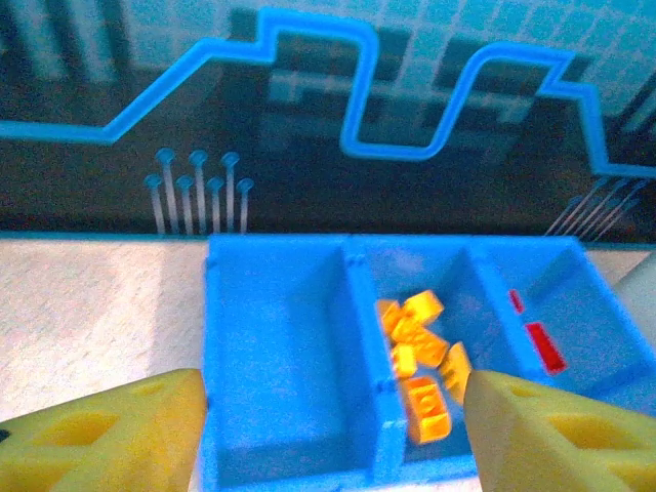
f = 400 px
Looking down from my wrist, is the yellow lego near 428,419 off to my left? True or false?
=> false
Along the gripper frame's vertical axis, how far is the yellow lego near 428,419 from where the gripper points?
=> 10.3 in down
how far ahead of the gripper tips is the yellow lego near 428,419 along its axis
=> 8.2 in
